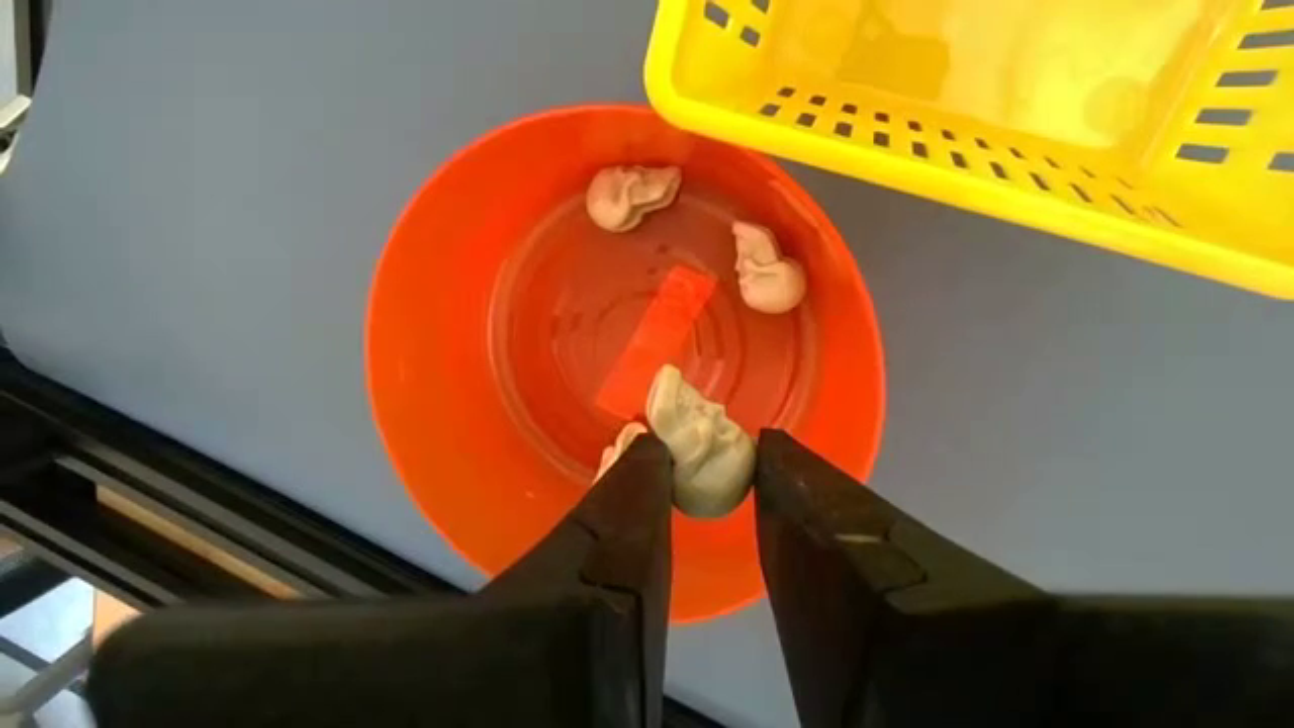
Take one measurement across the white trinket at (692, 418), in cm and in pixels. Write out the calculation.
Real size ~ 2.6 cm
Endpoints: (669, 364), (732, 509)
Size in pixels = sqrt((732 - 669)**2 + (509 - 364)**2) = 158 px
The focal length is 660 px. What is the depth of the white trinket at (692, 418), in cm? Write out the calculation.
Distance from the camera = focal length * real size / size in pixels = 660 * 2.6 / 158 = 10.9 cm
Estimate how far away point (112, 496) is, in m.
0.250
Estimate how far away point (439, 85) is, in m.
0.180
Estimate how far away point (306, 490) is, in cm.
23.3
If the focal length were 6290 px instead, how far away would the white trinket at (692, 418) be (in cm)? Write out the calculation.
Distance from the camera = focal length * real size / size in pixels = 6290 * 2.6 / 158 = 103.5 cm
